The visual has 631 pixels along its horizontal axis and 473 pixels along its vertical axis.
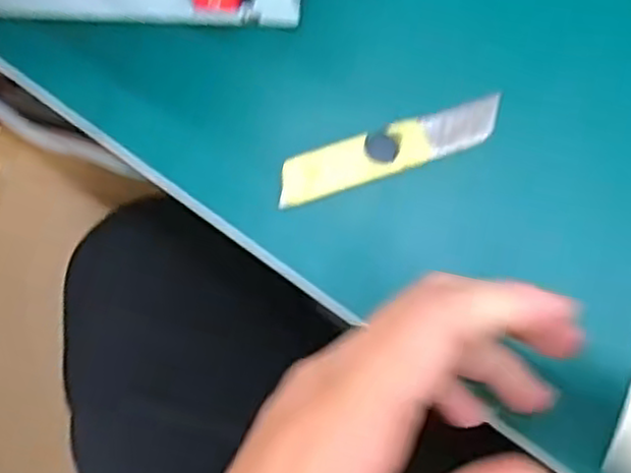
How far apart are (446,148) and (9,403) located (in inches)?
19.48

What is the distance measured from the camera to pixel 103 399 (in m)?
0.528

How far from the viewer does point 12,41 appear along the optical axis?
0.337 meters

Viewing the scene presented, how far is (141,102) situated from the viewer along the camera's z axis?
1.079 feet

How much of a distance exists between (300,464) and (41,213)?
0.542 metres

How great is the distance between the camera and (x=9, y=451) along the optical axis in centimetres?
63.7

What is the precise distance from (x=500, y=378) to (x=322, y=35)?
0.178m

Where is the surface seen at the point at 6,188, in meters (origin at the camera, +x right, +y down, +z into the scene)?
(-0.268, -0.043, 0.664)

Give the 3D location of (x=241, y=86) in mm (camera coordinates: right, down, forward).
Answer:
(-33, -68, 333)

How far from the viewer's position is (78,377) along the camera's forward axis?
0.531 metres

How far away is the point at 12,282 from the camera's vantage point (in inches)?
26.03

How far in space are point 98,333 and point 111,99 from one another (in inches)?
9.91

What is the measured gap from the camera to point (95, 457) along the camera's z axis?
0.522 metres

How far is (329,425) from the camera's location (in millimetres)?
185

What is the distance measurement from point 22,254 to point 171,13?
1.377 feet

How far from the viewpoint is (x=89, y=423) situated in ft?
1.708

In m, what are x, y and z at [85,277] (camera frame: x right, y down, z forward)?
(-0.162, 0.028, 0.538)

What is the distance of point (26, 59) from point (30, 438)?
0.411m
